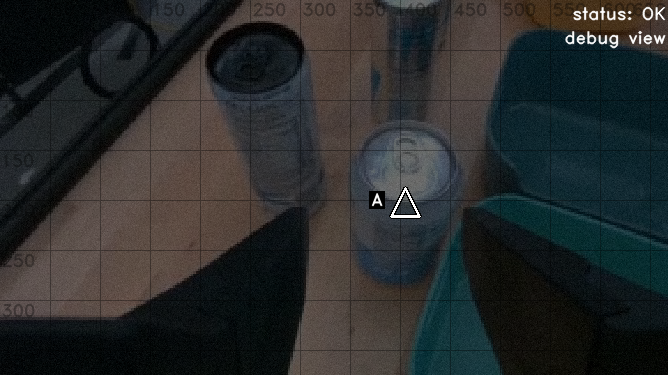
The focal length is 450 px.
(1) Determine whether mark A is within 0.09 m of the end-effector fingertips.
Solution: no
